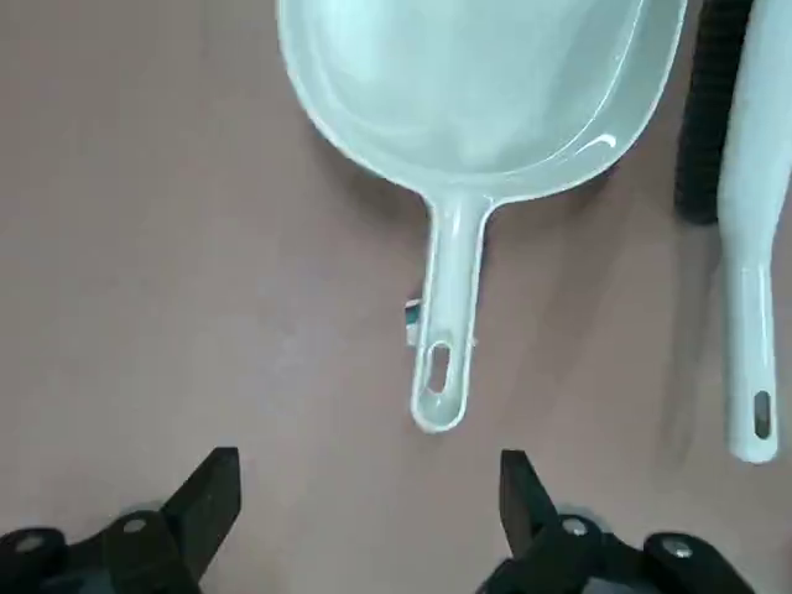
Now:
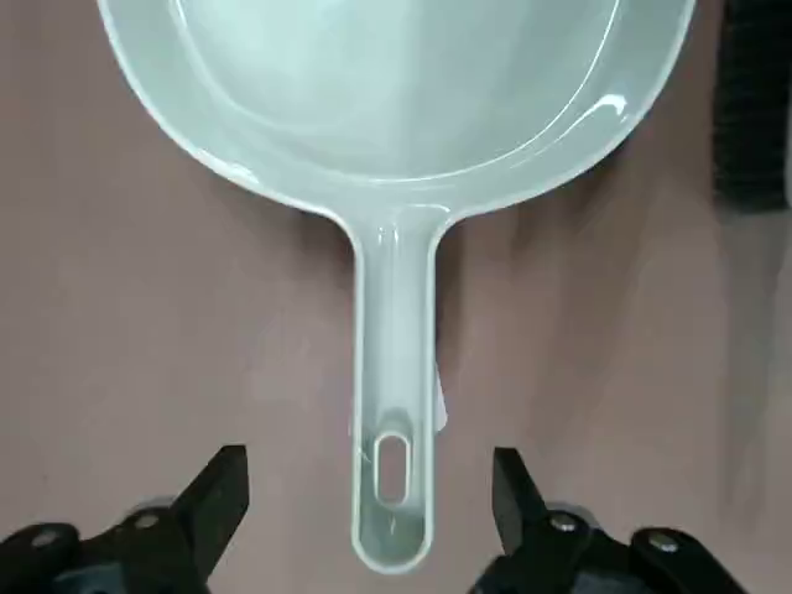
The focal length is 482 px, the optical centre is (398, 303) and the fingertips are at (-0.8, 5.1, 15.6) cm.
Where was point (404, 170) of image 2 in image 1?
[463, 167]
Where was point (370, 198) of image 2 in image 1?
[441, 184]
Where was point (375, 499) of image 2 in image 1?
[425, 386]
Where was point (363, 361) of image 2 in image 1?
[428, 293]
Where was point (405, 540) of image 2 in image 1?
[446, 411]
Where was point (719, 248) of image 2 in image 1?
[674, 250]
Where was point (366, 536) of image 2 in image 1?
[421, 407]
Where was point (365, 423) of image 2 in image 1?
[428, 333]
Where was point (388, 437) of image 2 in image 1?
[440, 344]
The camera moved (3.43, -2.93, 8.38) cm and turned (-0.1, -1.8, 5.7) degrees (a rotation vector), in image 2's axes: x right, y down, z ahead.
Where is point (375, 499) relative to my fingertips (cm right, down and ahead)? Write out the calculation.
Match in image 1: (425, 386)
Lens distortion: small
With the camera's turn undone = (425, 386) rotated by (0.1, 1.8, -5.7) degrees = (448, 381)
Shift in y = 381 - 499 = -118 px
Pixels from centre = 381 - 303 = 78 px
Depth = (focal length × move down - pixels from centre × move ahead) / shift = (482 × (-2.93) - 78 × 8.38) / (-118) = (-1412.26 - 653.64) / (-118) = -2065.9 / (-118) = 17.5 cm
Right of the camera = (x - centre x) × depth / focal length = (375 - 398) × 17.5 / 482 = -0.8 cm
Down from the camera = (y - centre y) × depth / focal length = (499 - 303) × 17.5 / 482 = 7.1 cm
Offset = (right, down, depth) - fingertips = (-0.8, 7.1, 17.5) - (-0.8, 5.1, 15.6) = (0.0, 2.0, 1.9) cm
Would closing now pinch that exact spot? no
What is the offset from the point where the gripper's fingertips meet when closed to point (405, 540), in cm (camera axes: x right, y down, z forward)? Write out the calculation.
Match in image 1: (446, 411)
Lens distortion: small
With the camera's turn undone = (446, 411) rotated by (0.1, 1.8, -5.7) degrees = (472, 404)
Shift in y = 404 - 540 = -136 px
Pixels from centre = 404 - 303 = 101 px
Depth = (focal length × move down - pixels from centre × move ahead) / shift = (482 × (-2.93) - 101 × 8.38) / (-136) = (-1412.26 - 846.38) / (-136) = -2258.64 / (-136) = 16.6 cm
Right of the camera = (x - centre x) × depth / focal length = (405 - 398) × 16.6 / 482 = 0.2 cm
Down from the camera = (y - centre y) × depth / focal length = (540 - 303) × 16.6 / 482 = 8.2 cm
Offset = (right, down, depth) - fingertips = (0.2, 8.2, 16.6) - (-0.8, 5.1, 15.6) = (1.0, 3.1, 1.0) cm
Would closing now pinch that exact spot? no
